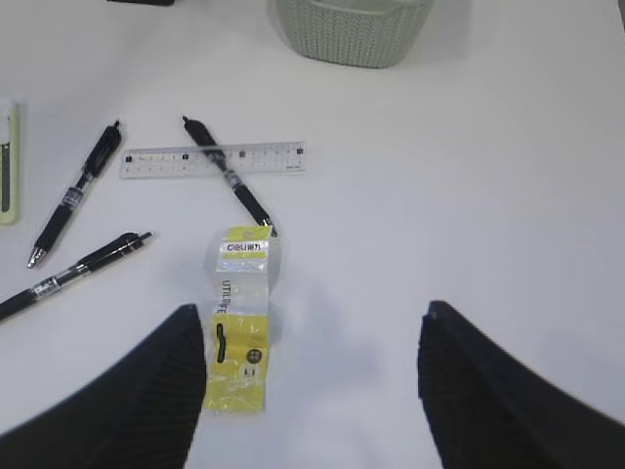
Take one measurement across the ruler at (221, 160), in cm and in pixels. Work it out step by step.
Real size ≈ 16.0 cm
Opposite edges: (122, 165), (305, 156)
Apparent size = √((305 − 122)² + (165 − 156)²) = 183 px
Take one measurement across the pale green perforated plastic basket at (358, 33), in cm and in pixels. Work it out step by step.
Real size ≈ 12.4 cm
Opposite edges: (286, 34), (418, 34)
Apparent size = 418 − 286 = 132 px
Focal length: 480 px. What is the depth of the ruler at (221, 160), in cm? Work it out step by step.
Distance = focal length × real size / apparent size = 480 × 16.0 / 183 = 42.0 cm
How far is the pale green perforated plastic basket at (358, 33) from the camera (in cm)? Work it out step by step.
Distance = focal length × real size / apparent size = 480 × 12.4 / 132 = 45.1 cm
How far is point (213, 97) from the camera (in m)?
0.460
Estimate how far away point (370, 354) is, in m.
0.353
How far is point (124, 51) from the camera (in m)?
0.483
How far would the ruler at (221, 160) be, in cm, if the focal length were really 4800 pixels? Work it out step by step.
Distance = focal length × real size / apparent size = 4800 × 16.0 / 183 = 419.7 cm
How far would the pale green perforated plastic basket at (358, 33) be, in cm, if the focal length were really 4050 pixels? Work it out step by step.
Distance = focal length × real size / apparent size = 4050 × 12.4 / 132 = 380.5 cm
